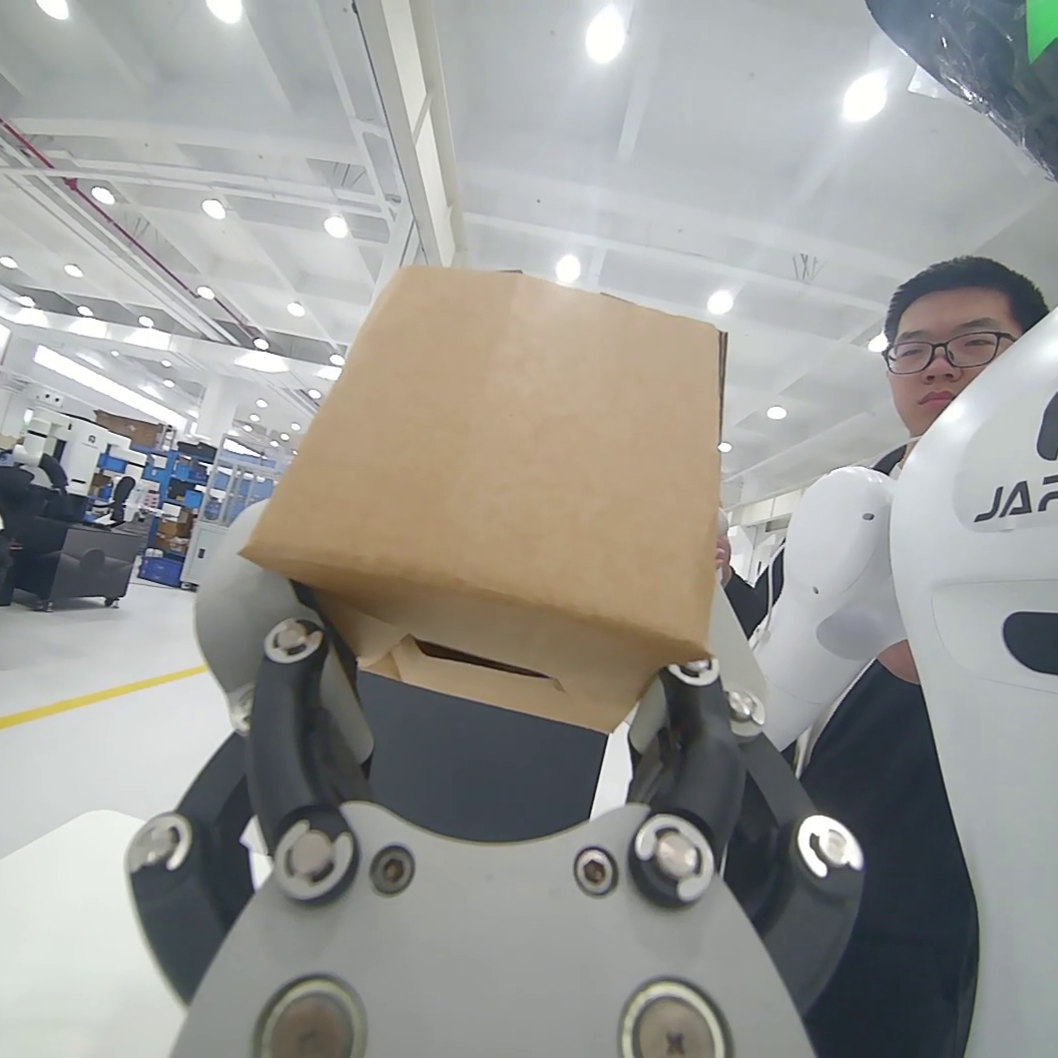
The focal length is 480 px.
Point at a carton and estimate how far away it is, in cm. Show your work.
Pixel: (496, 505)
Edge pixels: (303, 438), (713, 541)
Span in pixels = √((713 - 303)² + (541 - 438)²) = 423 px
True span ≈ 7.9 cm
Distance = focal length · true span / span in pixels = 480 · 7.9 / 423 = 9.0 cm
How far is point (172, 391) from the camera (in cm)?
621.9
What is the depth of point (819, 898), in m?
0.065
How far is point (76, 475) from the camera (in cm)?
372.7
